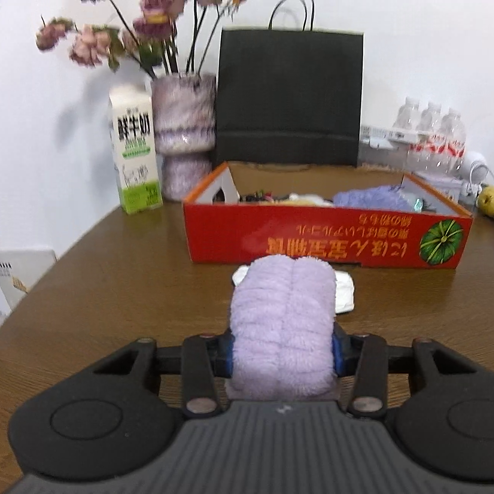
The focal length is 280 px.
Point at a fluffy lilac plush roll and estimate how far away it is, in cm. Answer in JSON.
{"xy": [282, 327], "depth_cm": 11.2}
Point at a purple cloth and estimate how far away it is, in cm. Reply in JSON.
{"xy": [371, 198], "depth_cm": 36.9}
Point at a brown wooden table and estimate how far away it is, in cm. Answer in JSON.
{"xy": [116, 274], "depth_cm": 28.3}
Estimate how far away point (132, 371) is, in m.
0.074
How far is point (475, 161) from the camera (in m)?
0.544
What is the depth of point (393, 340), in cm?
21.1
